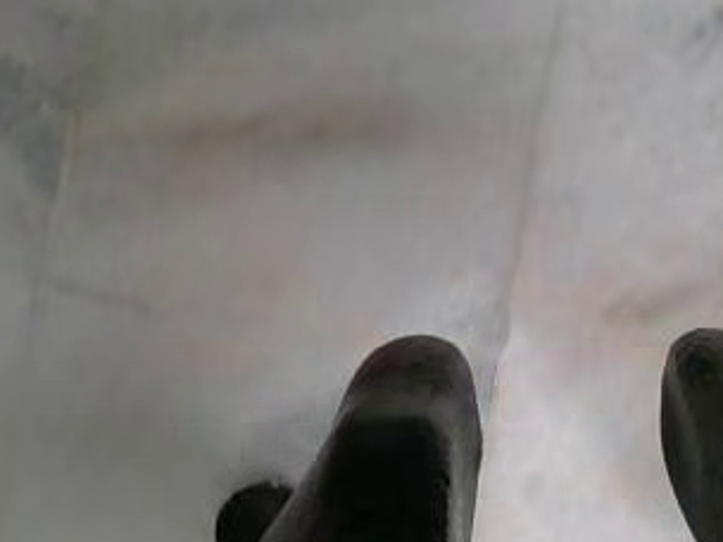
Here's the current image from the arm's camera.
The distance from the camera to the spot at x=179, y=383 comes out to 68.7 cm.
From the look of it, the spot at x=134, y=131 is 71.9 cm from the camera.
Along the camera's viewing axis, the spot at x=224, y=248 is 70.0 cm out.
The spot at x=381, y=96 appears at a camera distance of 71.3 cm.
